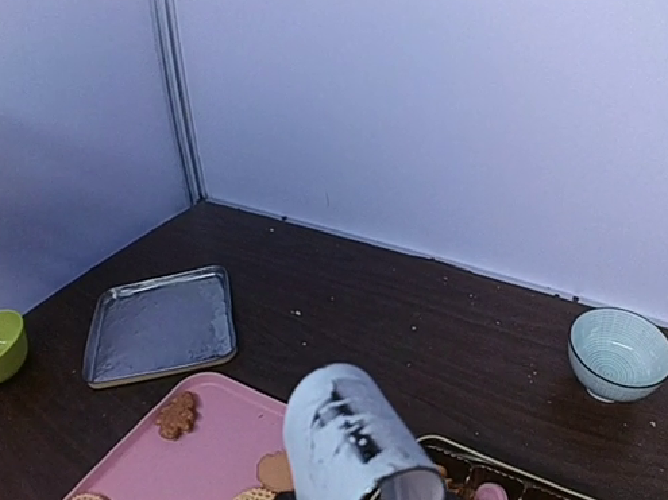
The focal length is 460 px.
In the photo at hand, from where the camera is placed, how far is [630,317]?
40.0cm

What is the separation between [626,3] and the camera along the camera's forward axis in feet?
1.169

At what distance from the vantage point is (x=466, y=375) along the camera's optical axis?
1.423ft

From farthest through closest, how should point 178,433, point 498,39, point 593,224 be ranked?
point 593,224 → point 498,39 → point 178,433

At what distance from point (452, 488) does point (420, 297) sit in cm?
28.4

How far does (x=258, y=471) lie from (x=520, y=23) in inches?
20.28

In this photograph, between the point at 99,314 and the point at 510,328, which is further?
the point at 99,314

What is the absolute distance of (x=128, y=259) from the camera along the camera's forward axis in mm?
679

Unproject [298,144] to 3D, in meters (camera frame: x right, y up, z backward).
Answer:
(-0.055, 0.162, -0.695)

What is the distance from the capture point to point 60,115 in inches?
23.99

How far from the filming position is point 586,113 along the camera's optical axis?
1.442 ft

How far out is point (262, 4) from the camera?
60.5 centimetres

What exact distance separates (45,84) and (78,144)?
0.385 ft

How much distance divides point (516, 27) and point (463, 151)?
0.171 m

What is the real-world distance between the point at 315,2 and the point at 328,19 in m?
0.033

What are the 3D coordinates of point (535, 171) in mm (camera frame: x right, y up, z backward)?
(239, 96, -507)

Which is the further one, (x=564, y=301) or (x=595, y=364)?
(x=564, y=301)

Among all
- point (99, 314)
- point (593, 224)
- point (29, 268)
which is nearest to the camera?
point (593, 224)

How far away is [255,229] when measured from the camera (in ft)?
2.381

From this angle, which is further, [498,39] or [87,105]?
[87,105]

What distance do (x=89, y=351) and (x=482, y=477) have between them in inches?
17.85

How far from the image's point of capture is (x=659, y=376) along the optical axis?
0.337 meters

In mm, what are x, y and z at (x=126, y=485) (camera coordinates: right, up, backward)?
(-188, -206, -341)
